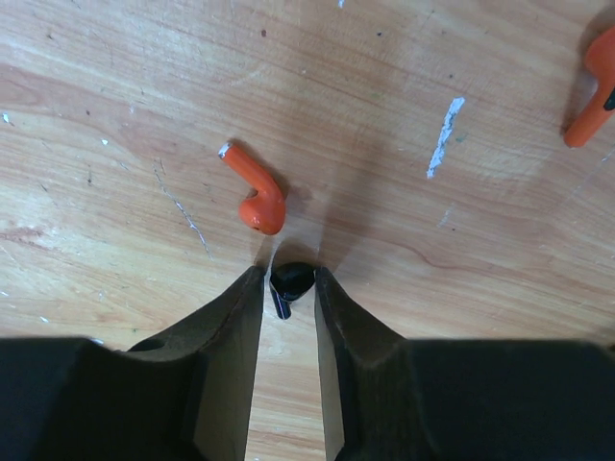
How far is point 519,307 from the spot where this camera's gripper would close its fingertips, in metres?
0.099

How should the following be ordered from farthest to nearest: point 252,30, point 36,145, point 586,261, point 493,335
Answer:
point 493,335 → point 586,261 → point 36,145 → point 252,30

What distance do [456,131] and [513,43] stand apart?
26 mm

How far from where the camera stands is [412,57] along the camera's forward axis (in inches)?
3.85

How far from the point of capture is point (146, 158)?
0.396 ft

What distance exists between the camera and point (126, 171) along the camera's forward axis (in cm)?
12.4

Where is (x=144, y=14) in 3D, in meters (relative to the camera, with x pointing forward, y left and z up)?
(0.094, 0.041, 0.054)

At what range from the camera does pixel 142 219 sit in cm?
13.7

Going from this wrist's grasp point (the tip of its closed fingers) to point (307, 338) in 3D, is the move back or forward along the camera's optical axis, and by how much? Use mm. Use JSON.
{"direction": "forward", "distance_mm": 30}

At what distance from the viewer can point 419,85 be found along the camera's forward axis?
0.102m

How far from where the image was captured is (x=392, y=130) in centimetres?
11.1

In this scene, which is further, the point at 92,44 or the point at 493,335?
the point at 493,335

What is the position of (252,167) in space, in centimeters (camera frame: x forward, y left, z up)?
(11.6, 1.6, 1.9)

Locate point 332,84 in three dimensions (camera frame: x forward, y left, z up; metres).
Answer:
(0.103, -0.008, 0.040)

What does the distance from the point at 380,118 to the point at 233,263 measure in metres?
0.079

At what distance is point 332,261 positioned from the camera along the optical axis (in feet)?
0.480

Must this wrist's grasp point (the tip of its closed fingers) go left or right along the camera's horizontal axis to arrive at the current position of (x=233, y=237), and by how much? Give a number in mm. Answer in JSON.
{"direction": "left", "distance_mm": 20}

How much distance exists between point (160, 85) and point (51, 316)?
0.449 ft

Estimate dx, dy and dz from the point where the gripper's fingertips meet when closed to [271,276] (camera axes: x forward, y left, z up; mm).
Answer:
(1, 7, 0)

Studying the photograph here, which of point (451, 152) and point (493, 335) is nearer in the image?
point (451, 152)

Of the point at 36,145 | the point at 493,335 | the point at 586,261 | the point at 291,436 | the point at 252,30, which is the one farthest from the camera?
the point at 291,436

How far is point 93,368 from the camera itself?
3.7 centimetres

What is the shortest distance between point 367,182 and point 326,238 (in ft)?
0.091

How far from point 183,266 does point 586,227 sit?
0.151 meters

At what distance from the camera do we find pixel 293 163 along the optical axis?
11.9 cm

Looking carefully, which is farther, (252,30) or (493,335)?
(493,335)

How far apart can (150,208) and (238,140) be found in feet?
0.146
